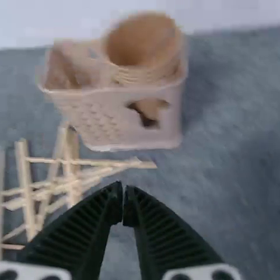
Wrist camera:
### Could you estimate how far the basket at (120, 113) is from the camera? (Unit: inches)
~12.4 in

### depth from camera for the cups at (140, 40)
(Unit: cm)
~29.6 cm

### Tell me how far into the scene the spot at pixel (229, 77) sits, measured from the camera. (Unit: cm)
~40.7 cm

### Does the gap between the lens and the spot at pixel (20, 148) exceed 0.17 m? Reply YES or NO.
YES

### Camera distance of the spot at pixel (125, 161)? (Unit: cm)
~37.9 cm

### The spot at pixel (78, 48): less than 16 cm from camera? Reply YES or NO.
NO

